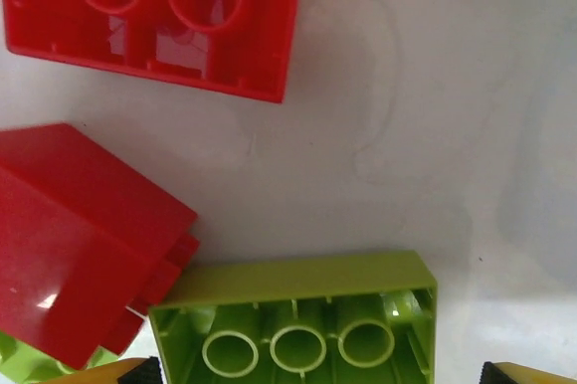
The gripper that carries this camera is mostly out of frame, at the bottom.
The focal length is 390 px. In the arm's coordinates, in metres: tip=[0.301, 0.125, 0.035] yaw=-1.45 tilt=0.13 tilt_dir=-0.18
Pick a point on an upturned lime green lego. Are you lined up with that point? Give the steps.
Upturned lime green lego: pixel (297, 332)
Going straight down, the gripper lands at: (320, 370)
Gap right in the picture ~ -0.005 m
Gap up in the picture ~ 0.008 m
Picture right, in the arm's axes = (cos(yaw), sin(yaw)) = (cos(-1.45), sin(-1.45)) = (0.121, -0.993)
Picture up, in the arm's axes = (-sin(yaw), cos(yaw)) = (0.993, 0.121)
Move = gap right * picture right + gap up * picture up = -0.005 * (0.121, -0.993) + 0.008 * (0.993, 0.121) = (0.007, 0.006) m
New position = tip + move = (0.301, 0.125) + (0.007, 0.006) = (0.308, 0.131) m
Distance to move = sqrt(0.007**2 + 0.006**2) = 0.009 m
Lined up (within 0.02 m)? 0.009 < 0.02, so yes
